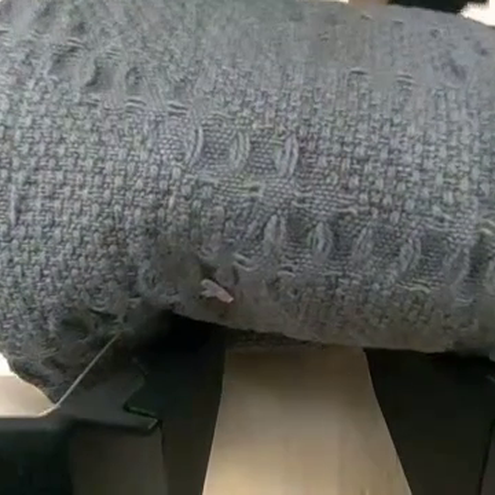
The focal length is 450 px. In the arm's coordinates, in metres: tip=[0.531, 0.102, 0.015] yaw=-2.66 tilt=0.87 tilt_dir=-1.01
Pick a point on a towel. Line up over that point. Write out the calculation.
Towel: pixel (315, 206)
Where the gripper would land: (300, 325)
Gap right in the picture: about 0.002 m
Gap up in the picture: about 0.002 m
Picture right, in the arm's axes = (cos(yaw), sin(yaw)) = (cos(-2.66), sin(-2.66)) = (-0.886, -0.463)
Picture up, in the arm's axes = (-sin(yaw), cos(yaw)) = (0.463, -0.886)
Move = gap right * picture right + gap up * picture up = 0.002 * (-0.886, -0.463) + 0.002 * (0.463, -0.886) = (-0.001, -0.003) m
Target = tip + move = (0.531, 0.102) + (-0.001, -0.003) = (0.530, 0.099) m
Distance to move = sqrt((-0.001)^2 + (-0.003)^2) = 0.003 m
Lined up before the move (within 0.02 m)? 0.003 < 0.02, so yes
